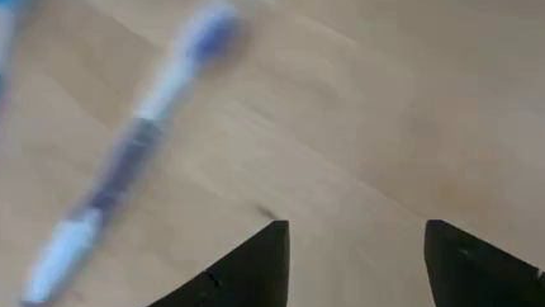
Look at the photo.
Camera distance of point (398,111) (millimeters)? 163 millimeters
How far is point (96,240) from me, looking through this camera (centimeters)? 21.7 centimeters
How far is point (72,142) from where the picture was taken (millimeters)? 229 millimeters
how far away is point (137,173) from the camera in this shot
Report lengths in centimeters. 20.9 centimeters
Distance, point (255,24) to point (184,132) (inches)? 2.4 inches
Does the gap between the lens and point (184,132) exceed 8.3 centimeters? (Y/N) Y
